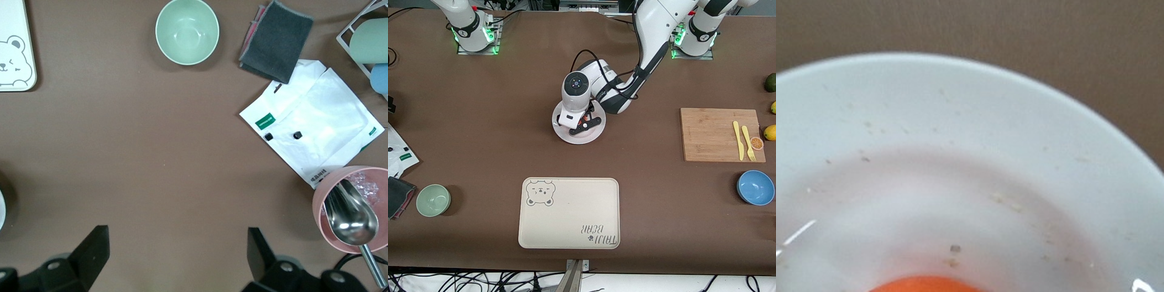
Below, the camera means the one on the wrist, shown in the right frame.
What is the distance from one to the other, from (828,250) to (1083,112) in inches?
4.40

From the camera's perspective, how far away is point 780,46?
18.8 centimetres

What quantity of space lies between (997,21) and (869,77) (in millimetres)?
54

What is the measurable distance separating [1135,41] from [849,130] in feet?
0.359

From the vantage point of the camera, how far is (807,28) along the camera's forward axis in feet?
0.611

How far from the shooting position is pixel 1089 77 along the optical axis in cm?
18.4

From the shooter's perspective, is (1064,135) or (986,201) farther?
(986,201)

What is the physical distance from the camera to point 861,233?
0.620 feet

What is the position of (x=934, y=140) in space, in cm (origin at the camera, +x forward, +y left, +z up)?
(17.3, 1.2, 0.2)

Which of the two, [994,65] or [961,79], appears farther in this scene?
[994,65]

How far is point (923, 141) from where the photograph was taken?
0.174 m

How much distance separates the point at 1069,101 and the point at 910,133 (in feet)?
0.185

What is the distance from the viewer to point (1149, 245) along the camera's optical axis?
0.167m

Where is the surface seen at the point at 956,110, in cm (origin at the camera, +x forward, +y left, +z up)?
(16.5, 0.5, 1.1)

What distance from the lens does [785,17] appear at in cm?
18.6

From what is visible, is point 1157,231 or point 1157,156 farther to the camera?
point 1157,156

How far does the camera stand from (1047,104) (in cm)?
15.7

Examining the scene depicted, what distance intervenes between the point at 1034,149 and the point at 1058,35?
0.046 meters

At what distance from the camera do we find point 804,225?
18.2 cm

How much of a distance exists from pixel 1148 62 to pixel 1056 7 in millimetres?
40

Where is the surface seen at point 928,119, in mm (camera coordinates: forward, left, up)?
(168, 14, 9)
